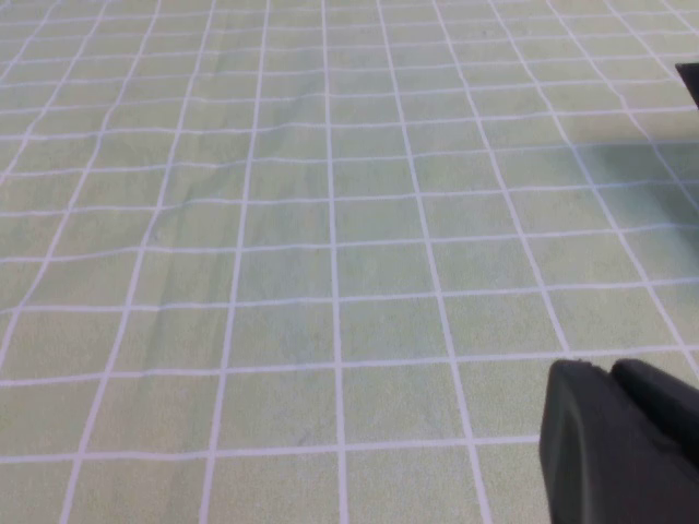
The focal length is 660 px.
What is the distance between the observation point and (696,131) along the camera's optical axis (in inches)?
15.93

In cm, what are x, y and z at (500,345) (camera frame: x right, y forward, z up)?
(6.7, 28.5, -3.2)

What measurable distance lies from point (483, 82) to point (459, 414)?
0.947ft

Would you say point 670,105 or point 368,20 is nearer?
point 670,105

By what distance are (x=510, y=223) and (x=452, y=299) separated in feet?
0.220

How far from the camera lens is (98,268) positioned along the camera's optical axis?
0.339 metres

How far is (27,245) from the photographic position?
35.6 cm

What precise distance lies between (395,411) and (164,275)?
141 mm

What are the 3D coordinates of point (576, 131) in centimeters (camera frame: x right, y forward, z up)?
(14.3, 41.2, 8.7)

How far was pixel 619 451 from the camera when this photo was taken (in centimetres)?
8.2

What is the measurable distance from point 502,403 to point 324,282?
104mm

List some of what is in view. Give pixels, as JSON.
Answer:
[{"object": "case", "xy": [690, 82]}]

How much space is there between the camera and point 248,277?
327mm

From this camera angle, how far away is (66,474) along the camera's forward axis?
24.8cm

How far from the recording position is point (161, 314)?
12.19 inches

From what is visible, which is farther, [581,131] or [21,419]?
[581,131]

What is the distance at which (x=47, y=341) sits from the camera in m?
0.301

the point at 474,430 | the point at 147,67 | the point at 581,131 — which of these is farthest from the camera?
the point at 147,67
